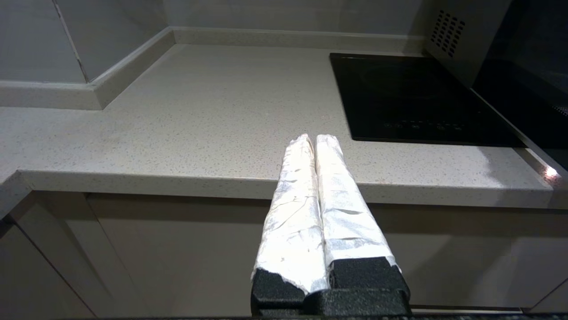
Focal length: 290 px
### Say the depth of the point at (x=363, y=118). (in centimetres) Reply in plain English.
Roughly 53.5 cm from the viewpoint.

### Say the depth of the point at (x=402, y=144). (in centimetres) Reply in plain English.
Roughly 48.0 cm from the viewpoint.

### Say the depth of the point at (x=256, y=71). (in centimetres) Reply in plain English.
Roughly 69.4 cm from the viewpoint.

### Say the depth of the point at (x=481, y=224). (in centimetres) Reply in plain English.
Roughly 48.2 cm from the viewpoint.

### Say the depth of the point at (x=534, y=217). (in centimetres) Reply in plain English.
Roughly 46.4 cm from the viewpoint.

